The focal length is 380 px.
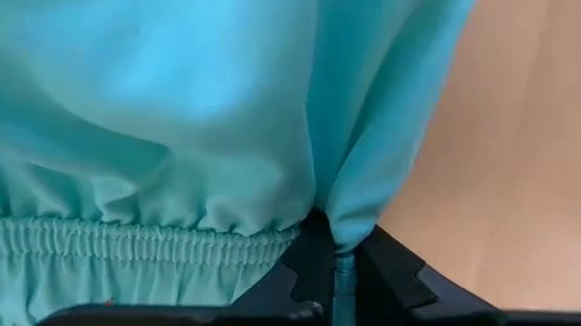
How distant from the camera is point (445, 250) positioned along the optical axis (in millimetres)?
117

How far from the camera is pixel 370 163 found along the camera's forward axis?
9.7 cm

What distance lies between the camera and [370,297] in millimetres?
74

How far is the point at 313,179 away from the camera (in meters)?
0.11

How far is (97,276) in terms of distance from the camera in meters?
0.12

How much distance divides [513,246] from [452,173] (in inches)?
1.35

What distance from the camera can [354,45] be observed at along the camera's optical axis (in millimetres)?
98

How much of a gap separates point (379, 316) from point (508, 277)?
7.7cm

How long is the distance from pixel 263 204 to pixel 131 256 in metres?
0.05

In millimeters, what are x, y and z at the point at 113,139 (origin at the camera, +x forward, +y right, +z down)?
(109, -52, -7)

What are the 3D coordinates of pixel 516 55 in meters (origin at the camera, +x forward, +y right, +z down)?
(0.097, 0.059, -0.028)

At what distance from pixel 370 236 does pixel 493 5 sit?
0.07 m

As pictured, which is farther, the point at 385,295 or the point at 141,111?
the point at 141,111

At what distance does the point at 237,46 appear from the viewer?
96 millimetres

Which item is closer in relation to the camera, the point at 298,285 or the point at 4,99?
the point at 298,285

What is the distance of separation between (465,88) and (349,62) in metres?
0.03

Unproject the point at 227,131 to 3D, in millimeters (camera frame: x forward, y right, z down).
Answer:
(101, -17, -8)

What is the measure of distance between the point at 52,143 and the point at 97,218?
2.6cm

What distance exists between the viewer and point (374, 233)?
0.09 meters

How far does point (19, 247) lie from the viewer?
4.61 inches

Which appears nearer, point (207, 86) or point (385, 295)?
point (385, 295)
